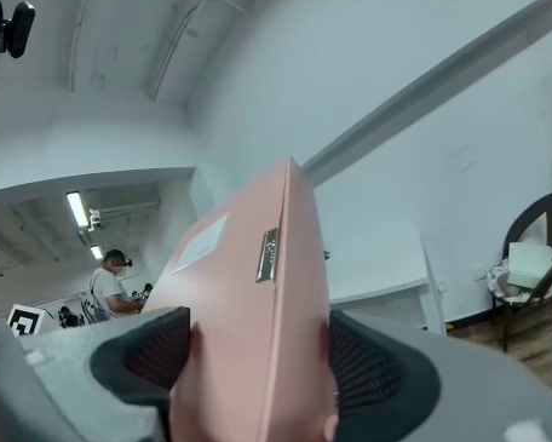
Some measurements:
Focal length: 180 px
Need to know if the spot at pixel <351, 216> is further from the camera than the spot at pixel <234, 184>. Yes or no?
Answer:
no
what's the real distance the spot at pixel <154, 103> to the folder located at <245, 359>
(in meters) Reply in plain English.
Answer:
2.67 m or so.
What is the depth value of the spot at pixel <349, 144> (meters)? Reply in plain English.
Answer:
It's 1.22 m away.
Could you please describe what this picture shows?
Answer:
A gripper with dark, textured finger pads holds a pink, folder-like object with a metal clasp in a white-walled room, with a person wearing a cap in the background and a dark chair off to the right.
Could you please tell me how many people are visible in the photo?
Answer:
There is one person visible.
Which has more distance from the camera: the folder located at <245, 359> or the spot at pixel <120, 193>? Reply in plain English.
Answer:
The spot at pixel <120, 193> is more distant.
